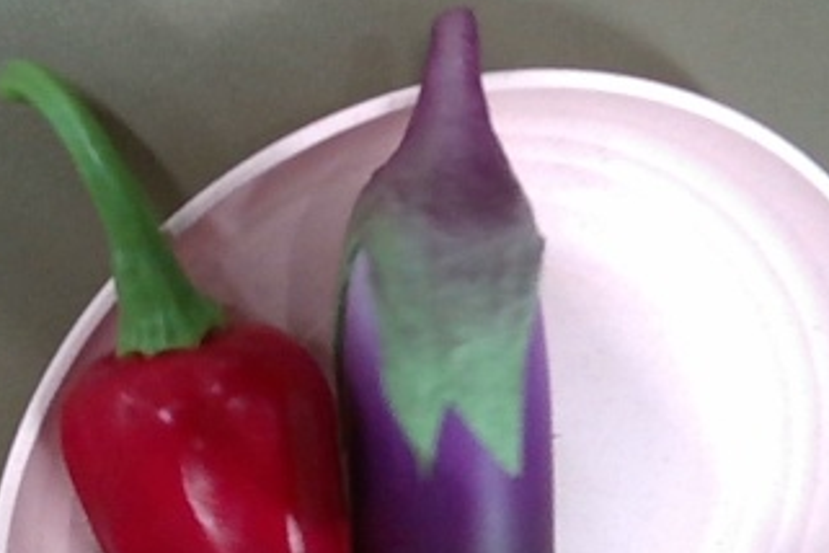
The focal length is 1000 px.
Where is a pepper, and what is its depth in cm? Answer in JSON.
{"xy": [197, 435], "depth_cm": 15.3}
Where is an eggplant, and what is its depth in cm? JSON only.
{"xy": [445, 378], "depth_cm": 15.7}
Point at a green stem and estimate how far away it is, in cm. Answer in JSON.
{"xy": [169, 313], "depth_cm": 15.5}
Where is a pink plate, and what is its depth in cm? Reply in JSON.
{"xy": [737, 344], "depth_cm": 22.4}
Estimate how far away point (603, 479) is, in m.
0.228
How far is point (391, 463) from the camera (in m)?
0.164
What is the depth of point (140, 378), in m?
0.153
